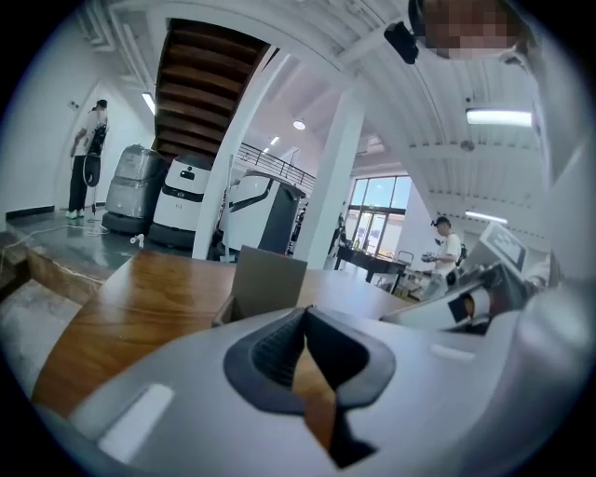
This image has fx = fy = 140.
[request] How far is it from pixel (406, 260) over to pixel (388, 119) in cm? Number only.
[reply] 531
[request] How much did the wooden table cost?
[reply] I can't tell its price from the photo.
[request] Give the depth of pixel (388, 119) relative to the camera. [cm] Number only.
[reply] 142
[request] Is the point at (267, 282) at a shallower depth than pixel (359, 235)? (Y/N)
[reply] Y
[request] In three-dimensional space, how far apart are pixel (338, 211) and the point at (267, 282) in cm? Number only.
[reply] 115
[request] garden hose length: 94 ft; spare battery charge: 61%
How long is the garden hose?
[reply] 94 ft
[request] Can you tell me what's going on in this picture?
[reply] A fisheye view from a gripper shows a wooden table with an open box on it, inside a bright white hall with large wheeled machines, a staircase and a few people.
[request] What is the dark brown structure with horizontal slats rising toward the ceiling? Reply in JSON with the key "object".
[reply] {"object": "staircase"}
